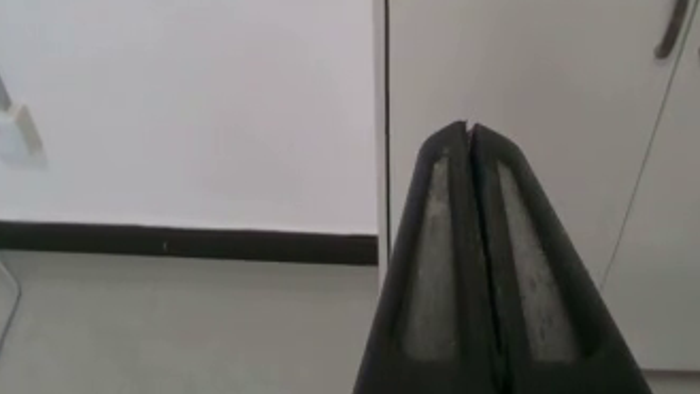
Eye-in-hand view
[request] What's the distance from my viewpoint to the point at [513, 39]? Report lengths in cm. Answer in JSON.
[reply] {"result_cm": 48.0}
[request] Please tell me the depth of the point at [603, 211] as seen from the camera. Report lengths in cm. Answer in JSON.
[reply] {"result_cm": 60.0}
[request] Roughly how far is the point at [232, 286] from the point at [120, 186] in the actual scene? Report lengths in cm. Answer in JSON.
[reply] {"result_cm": 20.7}
